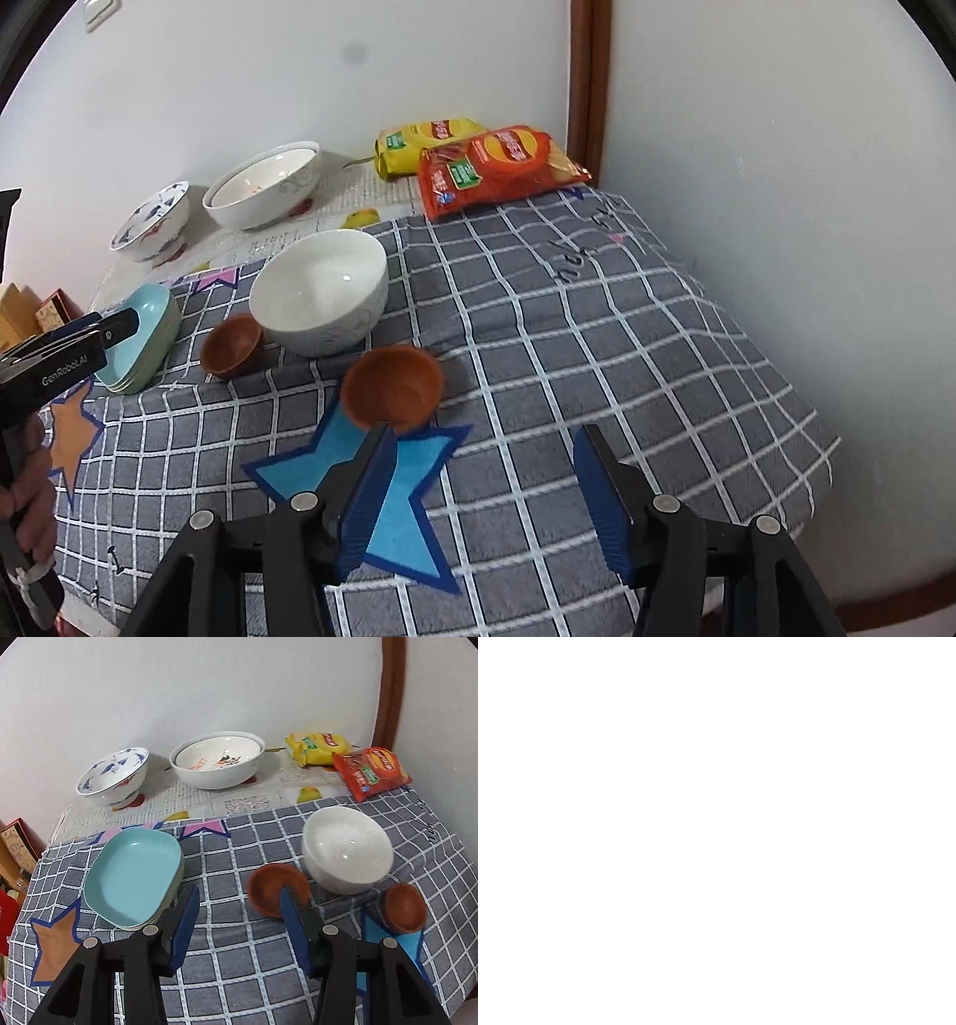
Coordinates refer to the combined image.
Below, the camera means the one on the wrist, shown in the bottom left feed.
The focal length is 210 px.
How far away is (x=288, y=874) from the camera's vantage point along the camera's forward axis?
24.7 centimetres

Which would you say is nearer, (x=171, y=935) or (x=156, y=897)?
(x=171, y=935)

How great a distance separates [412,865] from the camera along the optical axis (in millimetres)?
233

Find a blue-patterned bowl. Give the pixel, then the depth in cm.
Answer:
(113, 777), 44.7 cm

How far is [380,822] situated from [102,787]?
599 millimetres

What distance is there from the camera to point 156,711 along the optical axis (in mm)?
411

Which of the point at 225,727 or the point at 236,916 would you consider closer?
the point at 236,916

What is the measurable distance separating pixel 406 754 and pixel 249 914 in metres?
0.658

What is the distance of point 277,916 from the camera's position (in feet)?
0.697

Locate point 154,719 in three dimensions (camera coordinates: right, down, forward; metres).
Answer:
(-0.201, -0.267, 0.423)

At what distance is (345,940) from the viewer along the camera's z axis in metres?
0.066

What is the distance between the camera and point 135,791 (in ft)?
1.301

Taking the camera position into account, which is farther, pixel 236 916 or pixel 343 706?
pixel 343 706

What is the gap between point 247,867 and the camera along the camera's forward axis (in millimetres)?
282

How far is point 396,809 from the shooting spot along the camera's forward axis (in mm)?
341

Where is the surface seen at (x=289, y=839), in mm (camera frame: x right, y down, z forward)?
(76, 12, 310)

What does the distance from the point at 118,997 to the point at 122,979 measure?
0.087 feet

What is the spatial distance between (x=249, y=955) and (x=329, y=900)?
0.119 m
